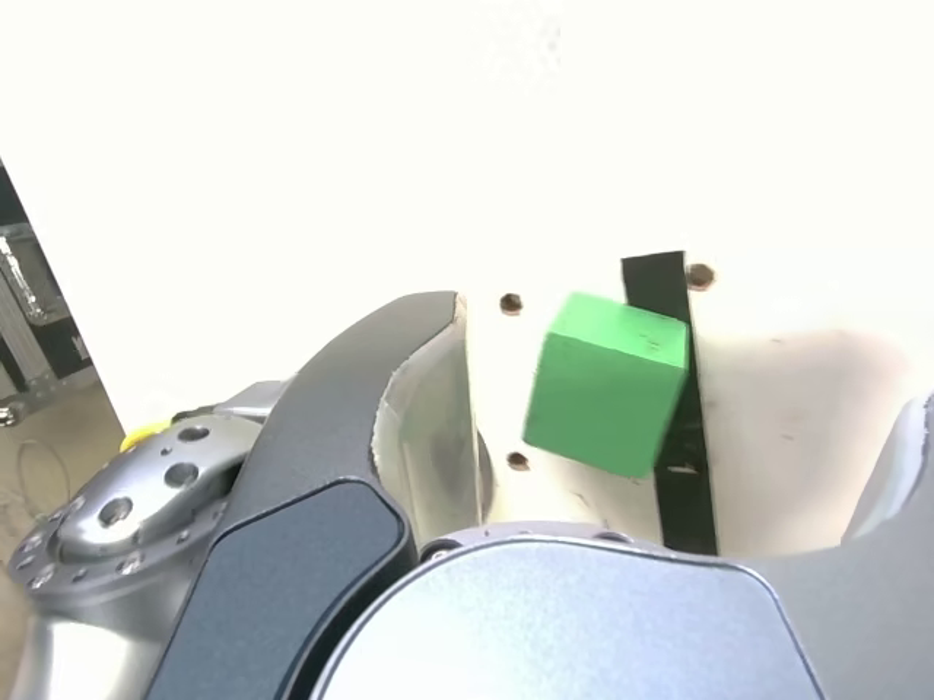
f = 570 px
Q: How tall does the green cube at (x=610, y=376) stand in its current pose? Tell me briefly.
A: The green cube at (x=610, y=376) rises 1.6 inches from the table.
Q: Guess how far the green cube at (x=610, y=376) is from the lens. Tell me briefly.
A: The camera sees the green cube at (x=610, y=376) at a depth of 6.4 inches.
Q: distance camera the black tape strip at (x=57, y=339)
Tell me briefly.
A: In this image, the depth of the black tape strip at (x=57, y=339) is roughly 36.2 inches.
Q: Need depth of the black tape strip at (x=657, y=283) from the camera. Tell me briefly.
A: The black tape strip at (x=657, y=283) is at a depth of 7.4 inches.
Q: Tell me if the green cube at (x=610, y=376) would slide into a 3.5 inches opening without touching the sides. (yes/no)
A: yes
